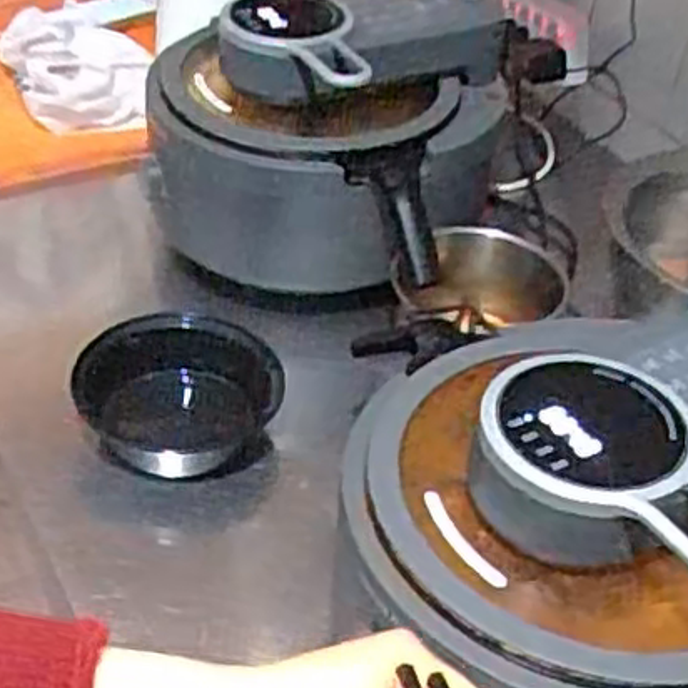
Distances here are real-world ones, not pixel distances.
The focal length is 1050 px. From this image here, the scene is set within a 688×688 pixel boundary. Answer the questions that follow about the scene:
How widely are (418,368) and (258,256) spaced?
316 mm

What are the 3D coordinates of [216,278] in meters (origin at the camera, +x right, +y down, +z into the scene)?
(-0.128, -0.065, 1.058)

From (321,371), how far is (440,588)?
1.581 ft

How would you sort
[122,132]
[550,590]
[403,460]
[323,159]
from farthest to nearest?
[122,132] → [323,159] → [403,460] → [550,590]

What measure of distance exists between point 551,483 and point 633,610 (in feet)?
0.288

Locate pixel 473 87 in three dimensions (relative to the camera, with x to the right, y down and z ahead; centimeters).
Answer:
(11.8, -23.5, 101.2)

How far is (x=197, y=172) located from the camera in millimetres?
954

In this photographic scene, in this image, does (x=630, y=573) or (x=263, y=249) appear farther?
(x=263, y=249)

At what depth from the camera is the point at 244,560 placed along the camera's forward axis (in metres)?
0.828

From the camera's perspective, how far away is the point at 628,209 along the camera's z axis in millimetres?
1052

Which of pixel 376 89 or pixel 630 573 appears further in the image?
pixel 376 89

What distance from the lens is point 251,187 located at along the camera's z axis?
938 mm

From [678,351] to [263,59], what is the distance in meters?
0.471

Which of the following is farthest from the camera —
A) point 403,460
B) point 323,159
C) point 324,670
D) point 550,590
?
point 323,159

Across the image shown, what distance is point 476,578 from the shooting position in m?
0.563

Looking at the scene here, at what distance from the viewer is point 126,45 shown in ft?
4.174

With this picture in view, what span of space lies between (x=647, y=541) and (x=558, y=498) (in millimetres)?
74

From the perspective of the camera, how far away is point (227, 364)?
912 mm

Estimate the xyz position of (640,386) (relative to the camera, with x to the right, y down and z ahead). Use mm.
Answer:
(168, 25, 609)

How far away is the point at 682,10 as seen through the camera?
1.175 meters

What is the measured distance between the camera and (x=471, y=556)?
57.1 cm

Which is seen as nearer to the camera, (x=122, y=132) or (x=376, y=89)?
(x=376, y=89)

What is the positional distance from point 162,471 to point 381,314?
28.1cm
